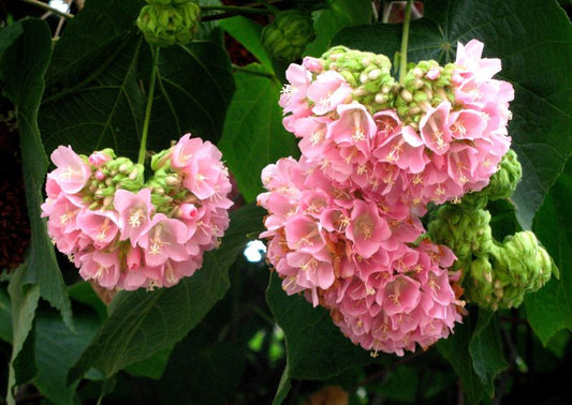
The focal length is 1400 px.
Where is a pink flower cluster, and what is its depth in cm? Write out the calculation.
Pixel: (379, 197)
Edges: (340, 328), (458, 45)
Size in the image = sqrt((458 - 340)^2 + (328 - 45)^2) = 307 px
True size ≈ 16.7 cm
Depth = focal length * true size / size in the image = 1400 * 16.7 / 307 = 76.2 cm
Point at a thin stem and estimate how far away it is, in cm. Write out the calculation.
Pixel: (148, 107)
Edges: (141, 164), (157, 47)
Size in the image = sqrt((157 - 141)^2 + (164 - 47)^2) = 118 px
True size ≈ 7.2 cm
Depth = focal length * true size / size in the image = 1400 * 7.2 / 118 = 85.4 cm
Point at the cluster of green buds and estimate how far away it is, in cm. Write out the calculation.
Pixel: (489, 255)
Edges: (474, 193), (513, 306)
Size in the image = sqrt((513 - 474)^2 + (306 - 193)^2) = 120 px
True size ≈ 7.0 cm
Depth = focal length * true size / size in the image = 1400 * 7.0 / 120 = 81.7 cm
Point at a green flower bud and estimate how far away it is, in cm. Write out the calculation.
Pixel: (509, 272)
Edges: (467, 299), (544, 250)
Size in the image = sqrt((544 - 467)^2 + (299 - 250)^2) = 91 px
True size ≈ 5.4 cm
Depth = focal length * true size / size in the image = 1400 * 5.4 / 91 = 83.1 cm
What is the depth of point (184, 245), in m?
0.818
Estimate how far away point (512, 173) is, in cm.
79.5
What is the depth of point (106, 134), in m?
0.965
